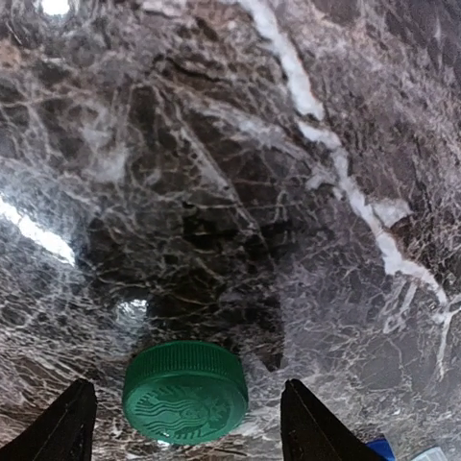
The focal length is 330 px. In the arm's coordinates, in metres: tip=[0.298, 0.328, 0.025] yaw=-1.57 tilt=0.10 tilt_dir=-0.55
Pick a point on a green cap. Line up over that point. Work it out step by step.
Green cap: pixel (185, 391)
Going straight down, the gripper lands at: (187, 398)
Error right in the picture ≈ -0.001 m
Error up in the picture ≈ 0.009 m
Picture right, in the arm's axes = (cos(yaw), sin(yaw)) = (cos(-1.57), sin(-1.57)) = (0.001, -1.000)
Picture up, in the arm's axes = (-sin(yaw), cos(yaw)) = (1.000, 0.001)
Move = error right · picture right + error up · picture up = -0.001 · (0.001, -1.000) + 0.009 · (1.000, 0.001) = (0.009, 0.001) m
Goal = tip + move = (0.298, 0.328) + (0.009, 0.001) = (0.307, 0.329) m
Distance to move = √(0.009² + 0.001²) = 0.009 m
Already lined up (within 0.02 m)? 0.009 < 0.02, so yes
